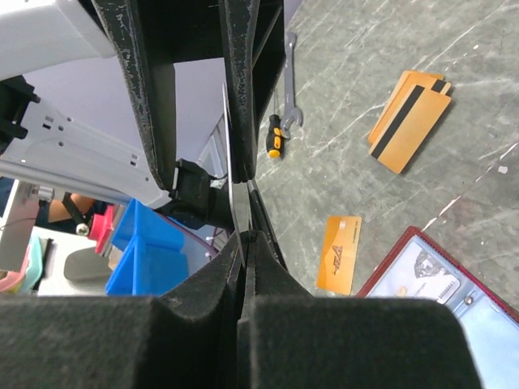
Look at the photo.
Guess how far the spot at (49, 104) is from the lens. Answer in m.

0.393 metres.

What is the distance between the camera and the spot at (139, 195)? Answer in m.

0.482 metres.

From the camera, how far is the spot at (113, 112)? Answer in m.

0.736 metres.

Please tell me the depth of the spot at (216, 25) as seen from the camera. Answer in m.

0.159 metres.

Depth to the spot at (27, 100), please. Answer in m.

0.378 metres.

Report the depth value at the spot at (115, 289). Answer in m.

0.762 metres.

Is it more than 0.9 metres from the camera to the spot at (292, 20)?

No.

